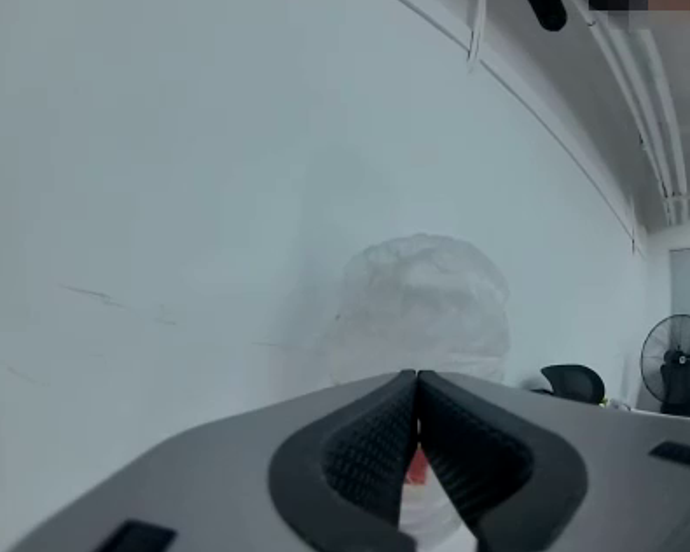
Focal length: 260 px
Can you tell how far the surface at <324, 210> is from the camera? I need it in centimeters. 46.9
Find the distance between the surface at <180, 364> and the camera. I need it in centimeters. 38.8
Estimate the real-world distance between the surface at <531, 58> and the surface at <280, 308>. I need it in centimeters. 150.5
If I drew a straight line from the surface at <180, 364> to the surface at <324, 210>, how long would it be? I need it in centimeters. 34.0
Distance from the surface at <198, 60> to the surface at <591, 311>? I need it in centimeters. 169.6
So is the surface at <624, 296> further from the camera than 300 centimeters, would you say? nope
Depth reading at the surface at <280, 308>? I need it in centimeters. 44.3
